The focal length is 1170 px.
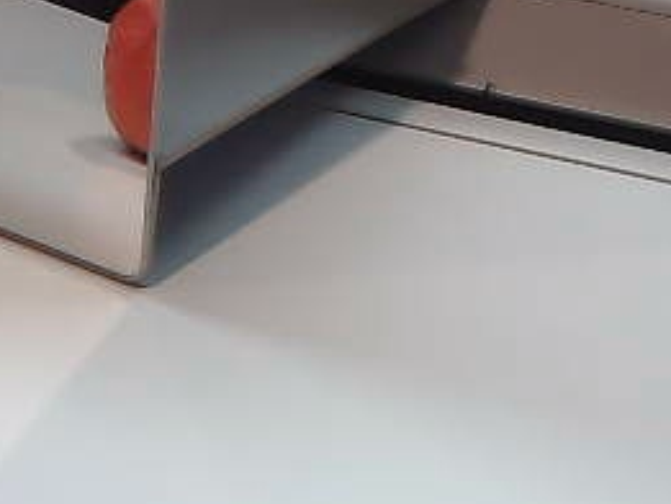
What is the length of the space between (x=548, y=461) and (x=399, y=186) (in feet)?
0.355

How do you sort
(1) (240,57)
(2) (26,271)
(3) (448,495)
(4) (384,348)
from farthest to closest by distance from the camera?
(1) (240,57), (2) (26,271), (4) (384,348), (3) (448,495)

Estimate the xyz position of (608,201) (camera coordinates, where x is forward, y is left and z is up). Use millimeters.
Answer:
(330, -78, 15)

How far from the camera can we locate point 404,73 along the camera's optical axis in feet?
1.262

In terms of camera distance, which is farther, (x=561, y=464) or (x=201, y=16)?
(x=201, y=16)

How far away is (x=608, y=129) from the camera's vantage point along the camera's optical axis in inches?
14.36

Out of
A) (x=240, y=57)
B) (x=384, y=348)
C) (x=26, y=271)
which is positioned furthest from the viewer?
(x=240, y=57)

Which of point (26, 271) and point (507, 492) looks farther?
point (26, 271)

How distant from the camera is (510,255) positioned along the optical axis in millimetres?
310

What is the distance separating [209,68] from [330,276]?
0.061m

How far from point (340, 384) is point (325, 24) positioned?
140 millimetres

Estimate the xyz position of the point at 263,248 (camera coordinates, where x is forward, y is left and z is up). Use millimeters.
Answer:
(310, 19, 1)

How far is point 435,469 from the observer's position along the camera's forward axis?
25.0cm

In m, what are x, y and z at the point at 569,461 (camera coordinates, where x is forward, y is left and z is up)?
(0.252, -0.051, -0.046)

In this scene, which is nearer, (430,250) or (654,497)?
(654,497)

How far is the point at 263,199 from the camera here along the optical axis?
32.8cm

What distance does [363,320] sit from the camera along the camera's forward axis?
288mm

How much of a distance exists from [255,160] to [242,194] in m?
0.018

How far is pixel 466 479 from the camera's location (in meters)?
0.248

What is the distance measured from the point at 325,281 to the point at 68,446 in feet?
0.251

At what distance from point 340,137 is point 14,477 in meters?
0.148

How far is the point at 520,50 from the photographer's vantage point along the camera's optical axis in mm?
400

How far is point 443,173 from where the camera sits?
0.339 meters
